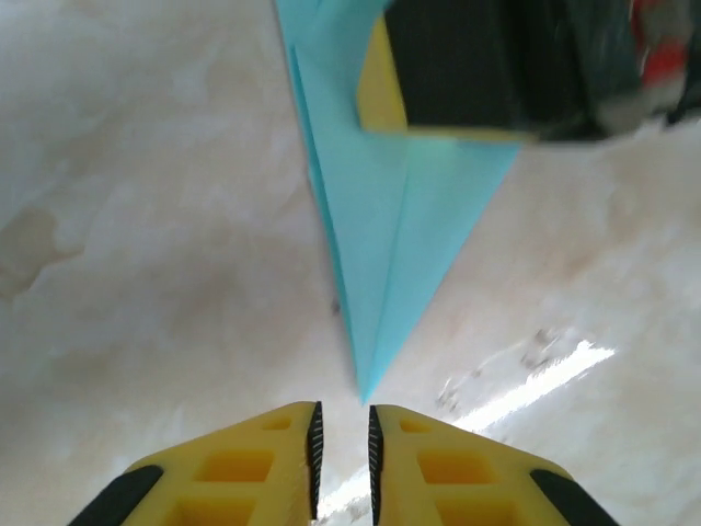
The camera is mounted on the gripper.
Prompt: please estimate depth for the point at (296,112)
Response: Roughly 0.170 m

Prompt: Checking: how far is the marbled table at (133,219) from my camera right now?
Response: Roughly 0.170 m

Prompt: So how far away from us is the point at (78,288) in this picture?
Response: Roughly 0.170 m

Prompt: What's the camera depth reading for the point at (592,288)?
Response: Roughly 0.168 m

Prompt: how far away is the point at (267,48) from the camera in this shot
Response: Roughly 0.171 m

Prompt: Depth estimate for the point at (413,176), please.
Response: Roughly 0.169 m

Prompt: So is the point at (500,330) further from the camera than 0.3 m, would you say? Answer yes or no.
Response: No

